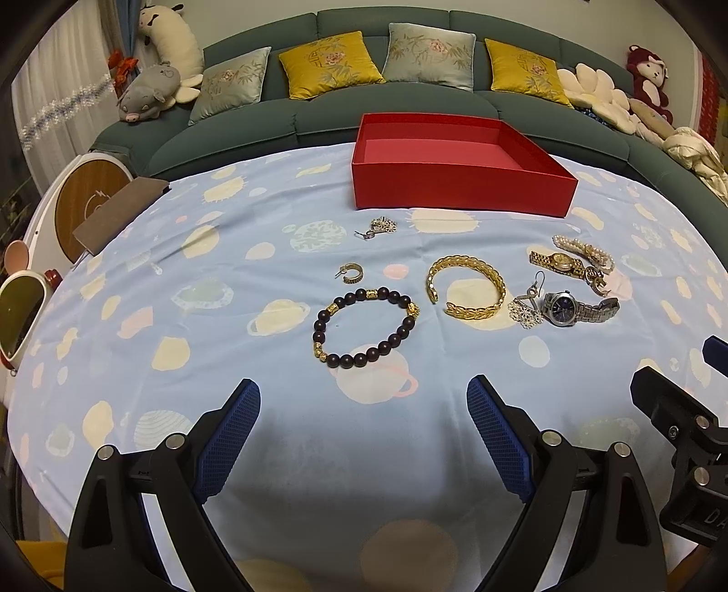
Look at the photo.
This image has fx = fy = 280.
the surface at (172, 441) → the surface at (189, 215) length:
35 centimetres
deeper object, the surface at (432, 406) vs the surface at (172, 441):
the surface at (432, 406)
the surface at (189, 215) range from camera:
32 centimetres
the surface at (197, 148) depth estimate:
81 centimetres
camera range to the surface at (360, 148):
30 centimetres
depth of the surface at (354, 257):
22 centimetres
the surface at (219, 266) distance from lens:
24 centimetres
